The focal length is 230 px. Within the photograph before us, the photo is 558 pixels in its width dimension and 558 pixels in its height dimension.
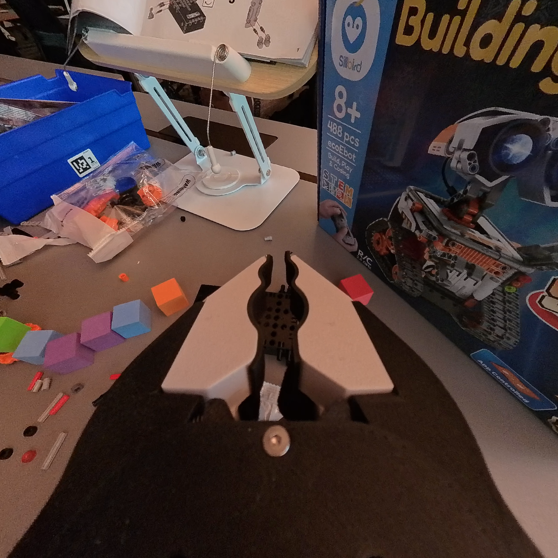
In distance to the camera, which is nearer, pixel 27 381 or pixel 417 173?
pixel 417 173

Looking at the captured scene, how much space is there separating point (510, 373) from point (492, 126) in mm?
180

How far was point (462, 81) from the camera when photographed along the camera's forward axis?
11.7 centimetres

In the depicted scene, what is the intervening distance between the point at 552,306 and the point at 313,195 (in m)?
0.293

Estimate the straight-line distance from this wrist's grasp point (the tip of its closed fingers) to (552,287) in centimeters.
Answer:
15.4

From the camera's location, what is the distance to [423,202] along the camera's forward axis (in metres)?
0.169

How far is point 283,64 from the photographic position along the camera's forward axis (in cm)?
19.5

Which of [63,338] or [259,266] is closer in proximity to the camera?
[259,266]

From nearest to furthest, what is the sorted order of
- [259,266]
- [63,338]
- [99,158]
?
[259,266], [63,338], [99,158]

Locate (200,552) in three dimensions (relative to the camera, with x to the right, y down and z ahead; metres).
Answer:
(-0.012, 0.043, 0.036)

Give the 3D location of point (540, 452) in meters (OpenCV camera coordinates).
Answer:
(0.196, 0.130, 0.175)

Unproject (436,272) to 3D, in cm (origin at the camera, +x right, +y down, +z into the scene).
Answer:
(13.0, -0.5, 19.3)

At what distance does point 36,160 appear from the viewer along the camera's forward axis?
1.089 ft

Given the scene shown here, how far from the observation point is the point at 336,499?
0.137 ft

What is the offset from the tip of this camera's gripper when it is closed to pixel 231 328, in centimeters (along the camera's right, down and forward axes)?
(-1.7, 3.2, -7.0)

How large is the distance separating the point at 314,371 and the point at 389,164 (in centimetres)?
17.4

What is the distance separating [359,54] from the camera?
154 mm

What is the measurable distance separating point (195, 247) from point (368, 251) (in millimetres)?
217

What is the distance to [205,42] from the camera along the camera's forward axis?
206 millimetres

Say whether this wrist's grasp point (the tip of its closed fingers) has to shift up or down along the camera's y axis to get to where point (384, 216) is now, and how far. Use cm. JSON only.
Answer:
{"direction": "up", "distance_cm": 4.1}

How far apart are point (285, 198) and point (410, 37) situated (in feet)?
0.807

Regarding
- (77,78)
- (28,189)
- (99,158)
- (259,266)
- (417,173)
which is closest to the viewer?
(259,266)

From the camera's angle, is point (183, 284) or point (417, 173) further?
point (183, 284)

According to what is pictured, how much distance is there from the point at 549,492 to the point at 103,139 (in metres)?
0.660

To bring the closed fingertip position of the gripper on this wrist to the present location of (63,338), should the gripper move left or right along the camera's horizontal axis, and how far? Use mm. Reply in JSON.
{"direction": "left", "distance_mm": 199}

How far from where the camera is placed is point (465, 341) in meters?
0.207

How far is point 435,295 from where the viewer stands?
8.15 inches
